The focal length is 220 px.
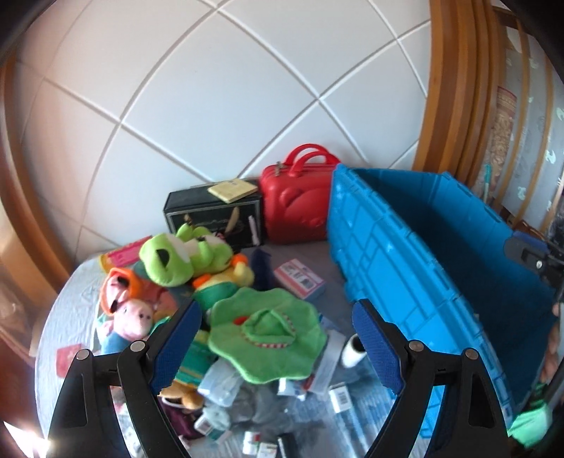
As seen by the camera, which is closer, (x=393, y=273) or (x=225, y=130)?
(x=393, y=273)

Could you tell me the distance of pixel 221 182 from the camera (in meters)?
0.642

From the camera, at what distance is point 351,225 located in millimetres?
420

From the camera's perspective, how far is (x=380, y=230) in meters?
0.323

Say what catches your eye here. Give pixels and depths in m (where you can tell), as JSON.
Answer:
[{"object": "bench", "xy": [70, 292]}, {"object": "white tiled wall", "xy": [218, 106], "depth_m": 0.502}, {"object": "red carry case", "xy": [296, 207], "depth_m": 0.588}, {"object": "white roll", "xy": [353, 352], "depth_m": 0.352}, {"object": "green frog plush", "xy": [176, 257], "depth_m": 0.385}, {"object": "green scalloped cloth", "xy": [267, 338], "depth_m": 0.356}]

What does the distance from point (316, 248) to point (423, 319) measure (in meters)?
0.468

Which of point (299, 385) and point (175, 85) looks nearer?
point (299, 385)

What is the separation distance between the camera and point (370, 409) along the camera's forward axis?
328 millimetres

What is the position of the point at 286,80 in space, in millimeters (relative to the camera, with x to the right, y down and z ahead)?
(19, -456, 496)

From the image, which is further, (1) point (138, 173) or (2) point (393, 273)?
(1) point (138, 173)

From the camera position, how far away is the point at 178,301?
1.436 feet

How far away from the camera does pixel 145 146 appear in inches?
19.89

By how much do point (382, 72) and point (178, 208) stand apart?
2.586ft

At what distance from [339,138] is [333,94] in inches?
6.09

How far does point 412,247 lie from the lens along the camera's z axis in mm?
267

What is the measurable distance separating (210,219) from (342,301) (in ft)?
1.359

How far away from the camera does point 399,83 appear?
53.9 centimetres

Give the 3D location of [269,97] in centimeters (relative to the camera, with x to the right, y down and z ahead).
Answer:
(-3.0, -40.7, 52.2)
